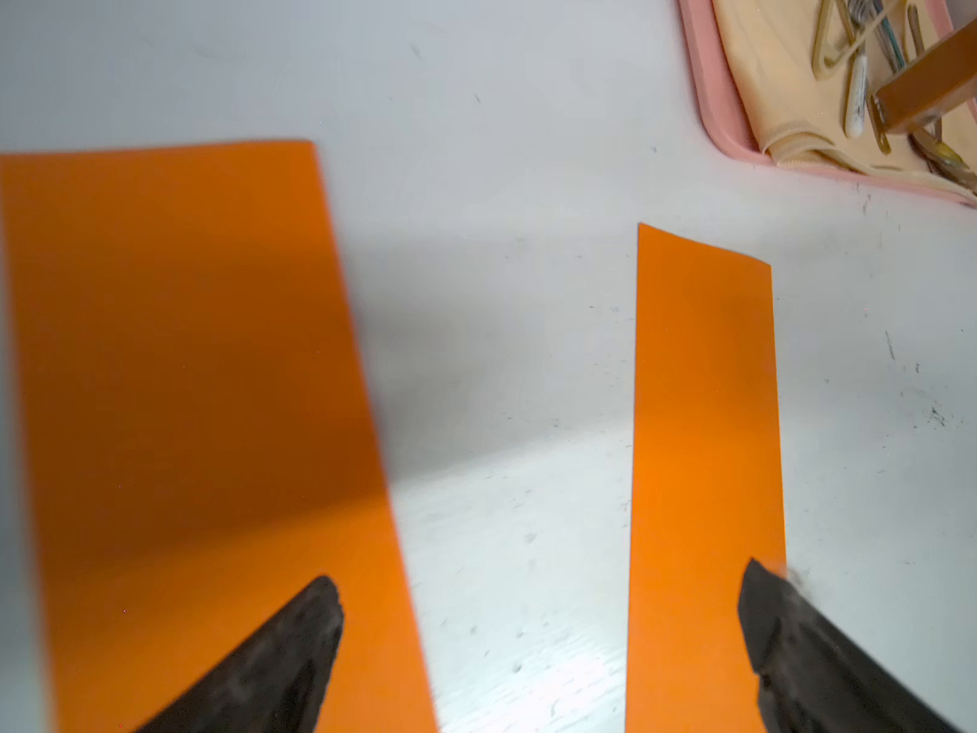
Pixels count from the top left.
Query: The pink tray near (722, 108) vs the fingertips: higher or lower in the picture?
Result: higher
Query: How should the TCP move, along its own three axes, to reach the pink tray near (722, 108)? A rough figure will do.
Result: 13 cm right, 10 cm up, 27 cm forward
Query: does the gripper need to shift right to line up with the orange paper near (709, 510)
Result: yep
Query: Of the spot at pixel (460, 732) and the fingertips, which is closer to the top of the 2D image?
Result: the fingertips
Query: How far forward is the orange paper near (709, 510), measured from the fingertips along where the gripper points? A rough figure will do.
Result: 10 cm
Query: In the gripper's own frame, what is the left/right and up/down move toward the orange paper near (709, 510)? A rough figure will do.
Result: 9 cm right, 8 cm down
